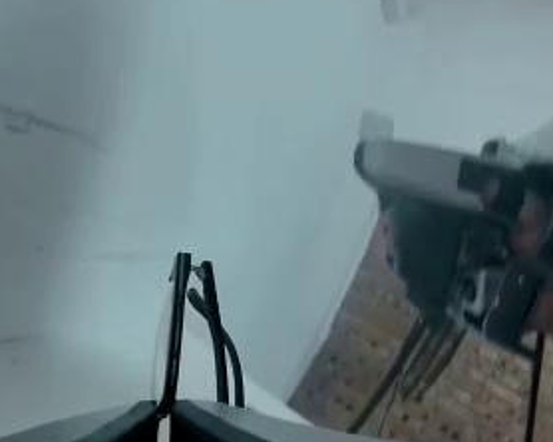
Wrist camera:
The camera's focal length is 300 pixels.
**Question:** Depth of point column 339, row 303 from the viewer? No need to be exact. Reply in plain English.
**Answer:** 1.63 meters from the camera.

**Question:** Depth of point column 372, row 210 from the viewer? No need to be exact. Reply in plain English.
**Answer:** 1.57 meters from the camera.

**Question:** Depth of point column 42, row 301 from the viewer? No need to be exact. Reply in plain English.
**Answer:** 0.31 meters from the camera.

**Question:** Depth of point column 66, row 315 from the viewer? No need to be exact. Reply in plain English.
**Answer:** 0.35 meters from the camera.

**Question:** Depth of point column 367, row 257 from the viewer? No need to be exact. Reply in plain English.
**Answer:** 1.65 meters from the camera.

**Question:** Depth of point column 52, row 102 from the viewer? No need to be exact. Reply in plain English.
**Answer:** 0.26 meters from the camera.

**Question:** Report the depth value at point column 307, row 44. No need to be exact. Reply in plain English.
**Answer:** Maybe 0.74 meters.

